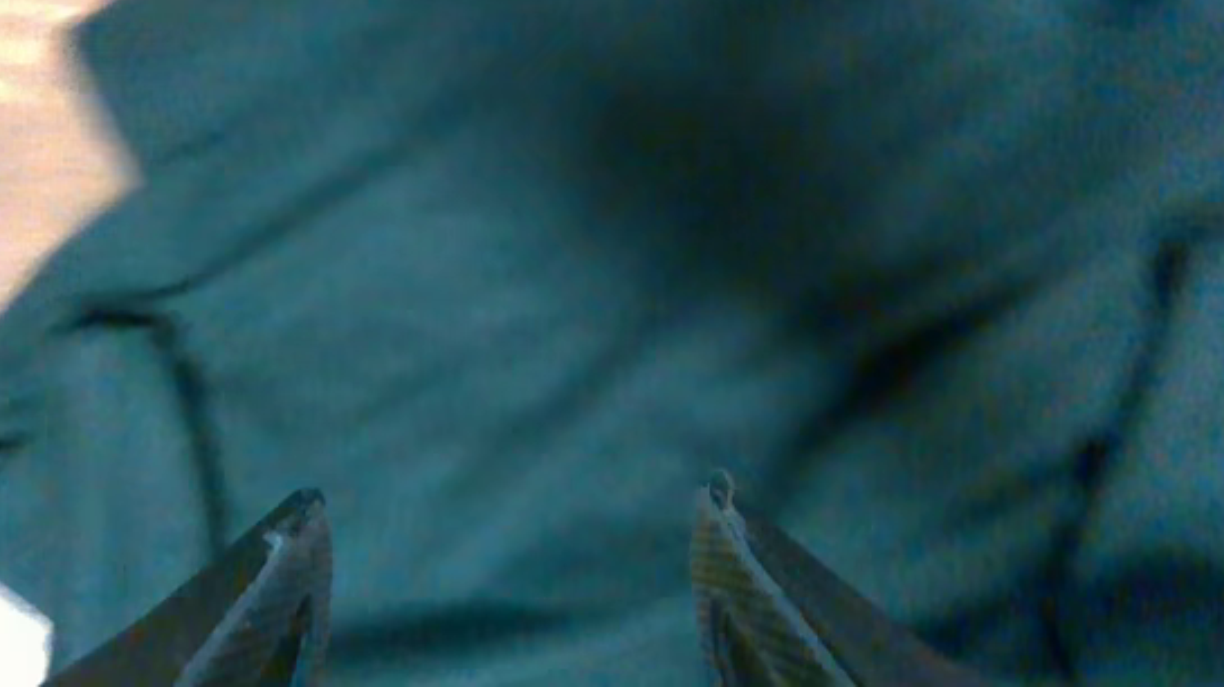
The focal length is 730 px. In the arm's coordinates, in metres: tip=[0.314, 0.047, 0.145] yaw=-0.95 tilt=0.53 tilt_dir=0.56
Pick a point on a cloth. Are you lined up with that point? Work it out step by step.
Cloth: pixel (674, 178)
Spot straight below the gripper: (490, 429)
Gap right in the image ≈ 0.064 m
Gap up in the image ≈ 0.087 m
Image right, in the arm's axes = (cos(yaw), sin(yaw)) = (cos(-0.95), sin(-0.95)) = (0.582, -0.813)
Image up, in the arm's axes = (-sin(yaw), cos(yaw)) = (0.813, 0.582)
Move = gap right × image right + gap up × image up = 0.064 × (0.582, -0.813) + 0.087 × (0.813, 0.582) = (0.108, -0.001) m
Goal = tip + move = (0.314, 0.047) + (0.108, -0.001) = (0.422, 0.046) m
Distance to move = √(0.108² + (-0.001)²) = 0.108 m
Lined up (within 0.02 m)? 0.108 ≥ 0.02, so no
